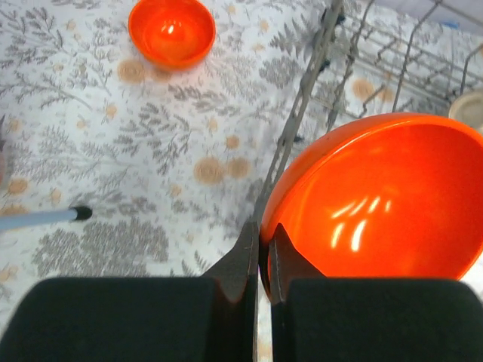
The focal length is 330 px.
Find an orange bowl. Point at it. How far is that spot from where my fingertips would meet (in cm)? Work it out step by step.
Where the fingertips would meet: at (267, 225), depth: about 14.9 cm
Orange bowl: at (171, 24), depth: about 45.3 cm
Ahead = object depth - fingertip depth = 45.3 - 14.9 = 30.4 cm
Right of the fingertips: about -14.0 cm
Down from the fingertips: about -24.4 cm
Distance = sqrt(ahead^2 + right^2 + down^2) = sqrt(30.4^2 + (-14.0)^2 + (-24.4)^2) = 41.4 cm
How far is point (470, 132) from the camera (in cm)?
12.6
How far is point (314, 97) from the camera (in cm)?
50.3
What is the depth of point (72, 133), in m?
0.423
